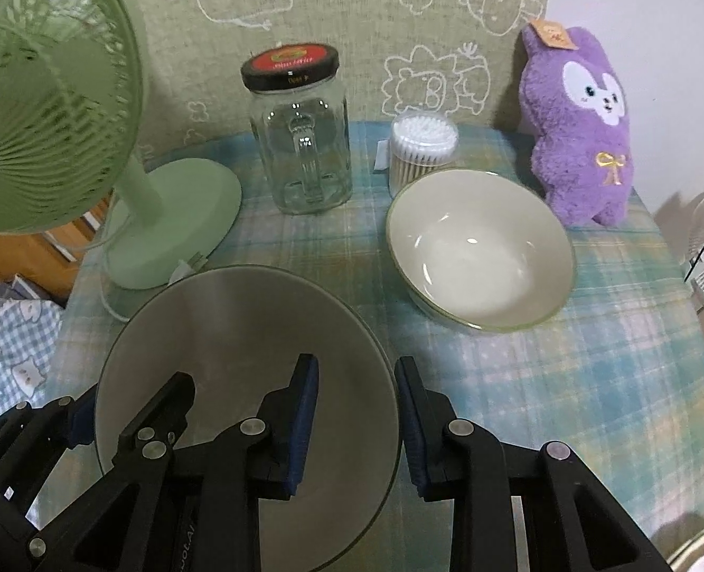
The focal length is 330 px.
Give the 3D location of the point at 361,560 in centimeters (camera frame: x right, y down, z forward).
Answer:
(0.6, 17.3, 15.1)

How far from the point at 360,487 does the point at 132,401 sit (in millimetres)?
105

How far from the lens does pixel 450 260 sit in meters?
0.231

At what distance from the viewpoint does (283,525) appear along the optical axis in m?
0.105

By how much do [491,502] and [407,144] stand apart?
0.795 feet

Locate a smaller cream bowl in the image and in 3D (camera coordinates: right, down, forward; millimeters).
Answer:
(480, 251), at (98, -26, 233)

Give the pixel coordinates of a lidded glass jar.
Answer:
(299, 133)

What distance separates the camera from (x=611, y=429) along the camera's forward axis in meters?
0.175

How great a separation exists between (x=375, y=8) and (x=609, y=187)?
28.6cm

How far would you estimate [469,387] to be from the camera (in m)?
0.208

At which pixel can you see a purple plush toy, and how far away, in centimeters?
(578, 128), 21.9 centimeters

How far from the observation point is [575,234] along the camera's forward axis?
0.886 feet

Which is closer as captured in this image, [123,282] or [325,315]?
[325,315]

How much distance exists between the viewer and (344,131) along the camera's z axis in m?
0.228

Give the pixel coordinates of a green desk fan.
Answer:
(34, 133)

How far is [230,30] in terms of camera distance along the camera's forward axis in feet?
0.783

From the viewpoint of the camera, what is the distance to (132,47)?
0.098 meters

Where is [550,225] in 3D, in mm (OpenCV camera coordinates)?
(138, -42, 194)

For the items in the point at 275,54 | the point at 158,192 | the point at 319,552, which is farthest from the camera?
the point at 158,192

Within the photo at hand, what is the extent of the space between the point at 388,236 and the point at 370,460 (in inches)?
4.85

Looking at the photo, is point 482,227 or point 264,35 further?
point 264,35
